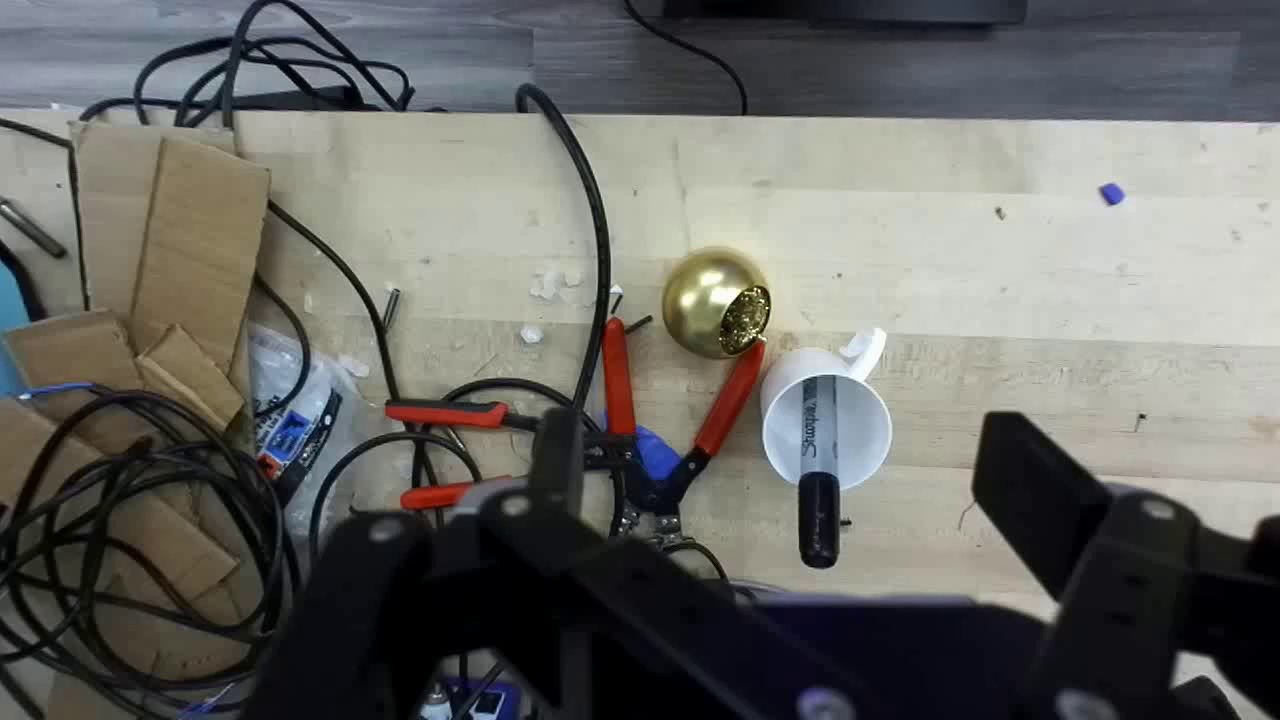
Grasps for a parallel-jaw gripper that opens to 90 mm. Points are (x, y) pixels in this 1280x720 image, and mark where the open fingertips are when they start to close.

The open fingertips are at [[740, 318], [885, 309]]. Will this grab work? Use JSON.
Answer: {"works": false, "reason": "misses"}

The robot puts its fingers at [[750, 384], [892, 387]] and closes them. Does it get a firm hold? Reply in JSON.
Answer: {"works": true}

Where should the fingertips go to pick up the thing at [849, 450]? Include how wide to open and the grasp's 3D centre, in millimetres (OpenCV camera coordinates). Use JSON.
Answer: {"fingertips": [[746, 434], [904, 430]], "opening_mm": 90, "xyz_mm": [105, 41, 428]}

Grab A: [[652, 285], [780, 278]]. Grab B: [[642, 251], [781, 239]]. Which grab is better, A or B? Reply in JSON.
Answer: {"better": "A", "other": "slips"}

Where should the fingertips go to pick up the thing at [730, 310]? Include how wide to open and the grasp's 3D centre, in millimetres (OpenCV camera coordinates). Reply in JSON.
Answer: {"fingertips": [[648, 309], [785, 296]], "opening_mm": 84, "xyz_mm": [44, -36, 451]}

